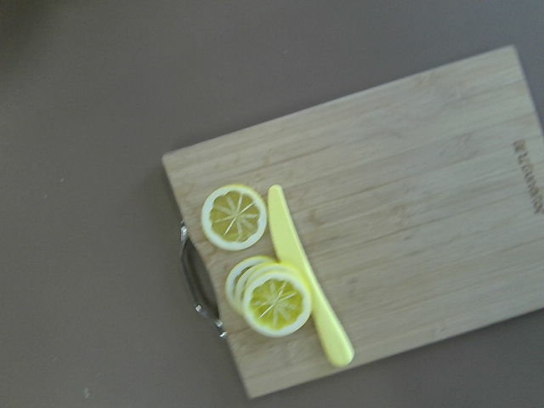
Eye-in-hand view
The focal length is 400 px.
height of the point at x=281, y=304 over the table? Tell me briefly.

It's 0.029 m up.

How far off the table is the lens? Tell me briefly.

The camera is at 0.368 m.

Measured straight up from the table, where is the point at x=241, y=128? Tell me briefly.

It's 0.000 m up.

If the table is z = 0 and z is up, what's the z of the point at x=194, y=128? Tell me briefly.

Its height is 0.000 m.

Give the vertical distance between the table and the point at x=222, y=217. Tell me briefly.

It's 0.020 m up.

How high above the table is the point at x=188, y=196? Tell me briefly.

It's 0.015 m up.

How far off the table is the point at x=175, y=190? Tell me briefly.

Its height is 0.015 m.

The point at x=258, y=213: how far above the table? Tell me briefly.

It's 0.019 m up.

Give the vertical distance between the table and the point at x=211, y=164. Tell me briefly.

It's 0.015 m up.

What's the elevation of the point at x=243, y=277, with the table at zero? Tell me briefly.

Its height is 0.022 m.

